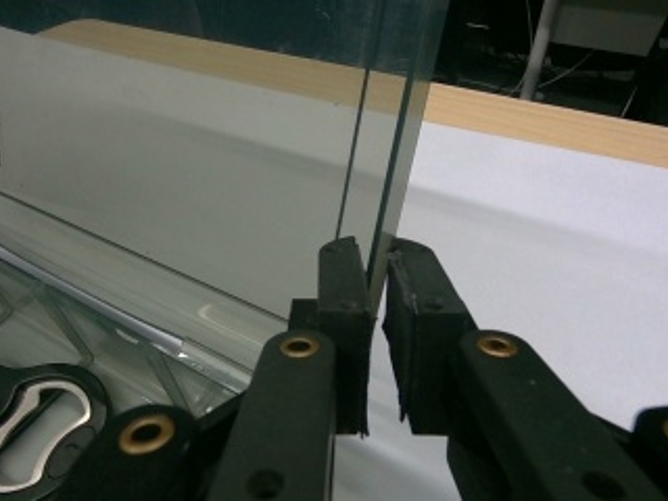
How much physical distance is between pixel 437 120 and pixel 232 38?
245 millimetres

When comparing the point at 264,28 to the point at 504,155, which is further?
the point at 504,155

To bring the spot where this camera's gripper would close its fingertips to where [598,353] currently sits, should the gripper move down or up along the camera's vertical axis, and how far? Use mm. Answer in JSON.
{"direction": "down", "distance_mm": 30}

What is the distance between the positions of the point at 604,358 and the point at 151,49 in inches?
6.64

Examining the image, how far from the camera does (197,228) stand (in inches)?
4.64

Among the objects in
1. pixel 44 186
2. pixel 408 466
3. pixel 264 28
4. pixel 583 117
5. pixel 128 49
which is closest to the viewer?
pixel 264 28

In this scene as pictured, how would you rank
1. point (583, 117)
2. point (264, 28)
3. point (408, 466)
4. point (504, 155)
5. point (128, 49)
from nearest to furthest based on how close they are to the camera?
point (264, 28)
point (128, 49)
point (408, 466)
point (504, 155)
point (583, 117)

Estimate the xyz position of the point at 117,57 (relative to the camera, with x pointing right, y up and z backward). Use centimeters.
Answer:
(-5.6, 5.0, -11.7)

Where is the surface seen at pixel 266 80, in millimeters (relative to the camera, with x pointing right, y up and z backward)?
(-14, 36, -96)

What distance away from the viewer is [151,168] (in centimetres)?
12.1

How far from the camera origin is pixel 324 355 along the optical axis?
0.218 feet

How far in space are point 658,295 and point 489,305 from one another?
0.214 feet

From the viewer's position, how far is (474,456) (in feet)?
0.220

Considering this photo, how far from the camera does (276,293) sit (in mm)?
111

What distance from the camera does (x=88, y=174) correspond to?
0.139 meters

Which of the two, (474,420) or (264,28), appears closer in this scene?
(474,420)

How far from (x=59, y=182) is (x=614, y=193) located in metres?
0.235

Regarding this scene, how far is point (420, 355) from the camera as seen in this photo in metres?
0.075

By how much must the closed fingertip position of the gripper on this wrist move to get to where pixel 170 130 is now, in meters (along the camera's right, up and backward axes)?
(-0.049, 0.036, 0.000)

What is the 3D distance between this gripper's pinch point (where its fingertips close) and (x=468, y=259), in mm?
93

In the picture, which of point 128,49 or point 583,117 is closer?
point 128,49

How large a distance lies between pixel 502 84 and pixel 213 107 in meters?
1.758

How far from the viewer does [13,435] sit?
14.2cm

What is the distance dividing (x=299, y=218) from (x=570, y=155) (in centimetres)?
19.7

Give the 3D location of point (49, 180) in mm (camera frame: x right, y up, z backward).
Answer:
(-97, 24, -153)

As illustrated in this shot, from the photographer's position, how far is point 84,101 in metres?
0.129

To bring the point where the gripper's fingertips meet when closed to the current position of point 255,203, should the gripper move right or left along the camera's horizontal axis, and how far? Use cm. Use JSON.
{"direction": "left", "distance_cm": 2.7}
